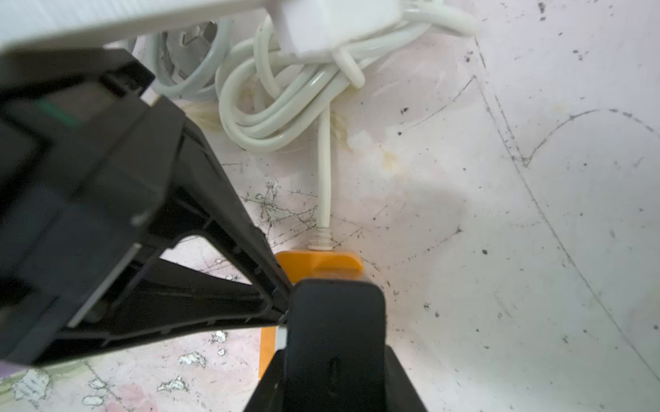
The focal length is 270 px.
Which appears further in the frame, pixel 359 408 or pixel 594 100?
pixel 594 100

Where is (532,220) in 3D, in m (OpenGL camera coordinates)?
(0.110, -0.007, -0.147)

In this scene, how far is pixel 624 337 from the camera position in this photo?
0.440ft

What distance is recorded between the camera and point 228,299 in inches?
4.81

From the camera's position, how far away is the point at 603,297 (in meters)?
0.137

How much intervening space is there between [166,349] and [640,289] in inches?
10.44

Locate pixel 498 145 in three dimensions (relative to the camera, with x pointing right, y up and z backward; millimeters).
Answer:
(96, 32, -154)

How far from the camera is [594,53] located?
0.499ft

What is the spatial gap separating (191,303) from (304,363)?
0.062m

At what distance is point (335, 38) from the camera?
80 mm

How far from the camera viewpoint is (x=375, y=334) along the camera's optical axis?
0.078 m

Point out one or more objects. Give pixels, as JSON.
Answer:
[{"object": "white cord", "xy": [325, 183]}]

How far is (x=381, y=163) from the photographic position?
0.532ft

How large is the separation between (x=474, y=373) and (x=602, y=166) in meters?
0.124

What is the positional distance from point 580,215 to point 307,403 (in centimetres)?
16.2

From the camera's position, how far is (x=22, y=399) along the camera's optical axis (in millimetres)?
177

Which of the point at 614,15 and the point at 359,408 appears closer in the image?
the point at 359,408
